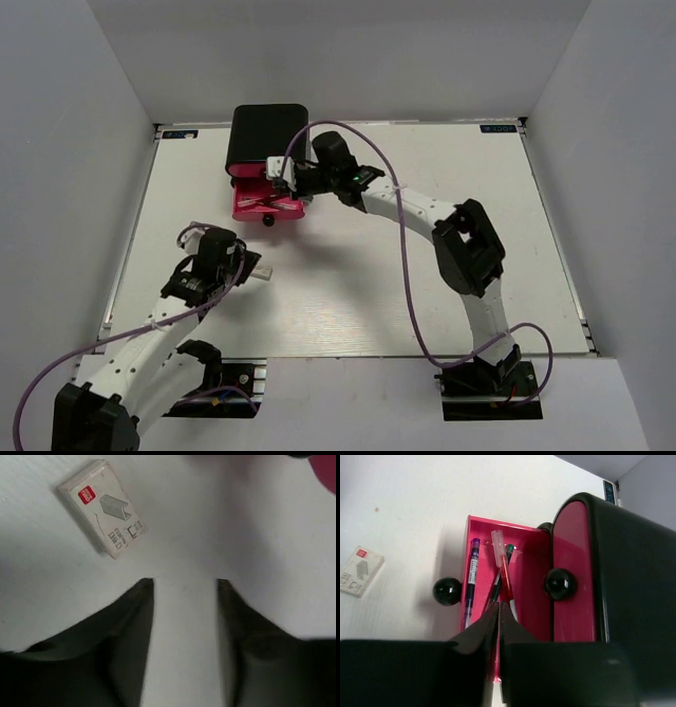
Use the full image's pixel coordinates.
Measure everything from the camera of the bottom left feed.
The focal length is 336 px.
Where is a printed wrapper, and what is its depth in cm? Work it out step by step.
Position in the image: (104, 507)
Opposite edges: (80, 472), (133, 542)
Size in pixels = √((133 − 80)² + (542 − 472)²) = 88 px
Actual size ≈ 5.4 cm
Depth = focal length × actual size ÷ size in pixels = 336 × 5.4 ÷ 88 = 20.6 cm
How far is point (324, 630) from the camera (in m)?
0.508
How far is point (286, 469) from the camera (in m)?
0.322
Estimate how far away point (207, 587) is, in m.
0.304
